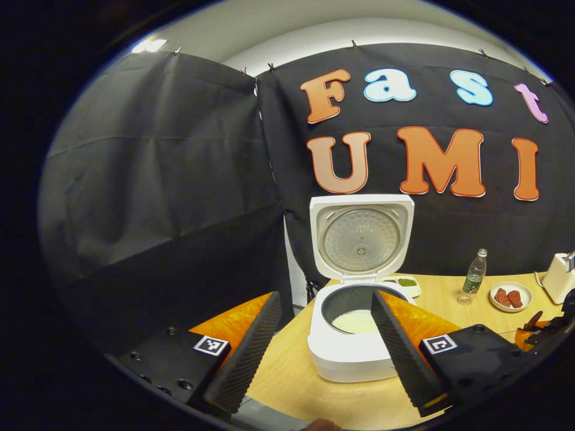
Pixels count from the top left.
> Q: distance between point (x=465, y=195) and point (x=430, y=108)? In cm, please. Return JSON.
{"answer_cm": 43.1}
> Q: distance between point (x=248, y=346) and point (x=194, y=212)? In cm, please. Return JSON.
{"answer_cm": 65.5}
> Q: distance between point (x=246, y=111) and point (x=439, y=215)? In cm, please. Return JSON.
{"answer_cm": 117.4}
